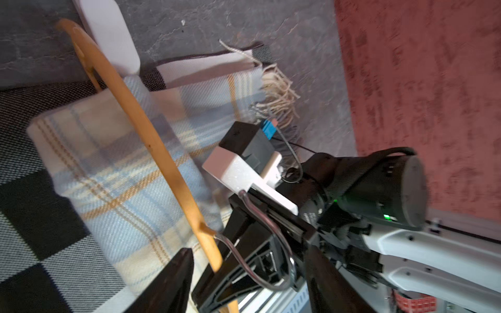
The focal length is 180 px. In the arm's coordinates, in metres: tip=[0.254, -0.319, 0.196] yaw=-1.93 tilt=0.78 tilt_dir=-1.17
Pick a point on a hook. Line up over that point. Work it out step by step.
Hook: pixel (285, 246)
Going straight down, the gripper lands at: (209, 225)
Error right in the picture ≈ 0.057 m
Error up in the picture ≈ -0.021 m
Picture right, in the arm's axes = (cos(yaw), sin(yaw)) = (cos(-1.93), sin(-1.93)) = (-0.352, -0.936)
Picture up, in the arm's axes = (-sin(yaw), cos(yaw)) = (0.936, -0.352)
Move = error right × picture right + error up × picture up = 0.057 × (-0.352, -0.936) + (-0.021) × (0.936, -0.352) = (-0.040, -0.046) m
Goal = tip + move = (0.254, -0.319) + (-0.040, -0.046) = (0.214, -0.365) m
Distance to move = √((-0.040)² + (-0.046)²) = 0.061 m
Already lined up (within 0.02 m)? 0.061 ≥ 0.02, so no
